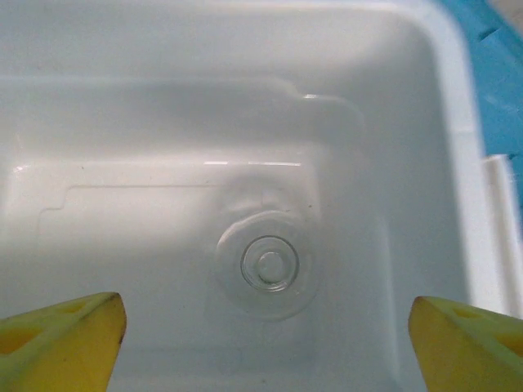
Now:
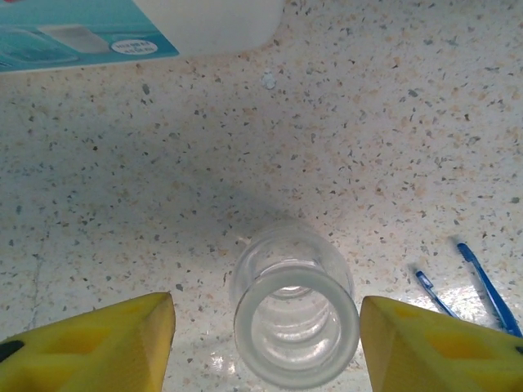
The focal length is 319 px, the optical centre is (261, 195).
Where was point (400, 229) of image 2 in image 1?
out of view
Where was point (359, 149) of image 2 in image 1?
out of view
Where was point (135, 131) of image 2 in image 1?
out of view
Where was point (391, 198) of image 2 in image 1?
out of view
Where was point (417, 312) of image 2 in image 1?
on the gripper
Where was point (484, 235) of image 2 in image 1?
out of view
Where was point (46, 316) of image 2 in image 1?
out of view
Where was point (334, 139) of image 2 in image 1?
out of view
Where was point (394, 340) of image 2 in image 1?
on the gripper
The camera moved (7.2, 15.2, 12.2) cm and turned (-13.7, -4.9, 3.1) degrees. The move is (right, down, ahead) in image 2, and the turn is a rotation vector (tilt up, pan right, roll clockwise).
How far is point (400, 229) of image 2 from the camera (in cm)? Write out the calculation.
In image 1: out of view, so can't triangulate
Depth by eye ≈ 16.1 cm
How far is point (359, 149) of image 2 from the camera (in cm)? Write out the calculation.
In image 1: out of view, so can't triangulate
Depth by eye ≈ 16.0 cm
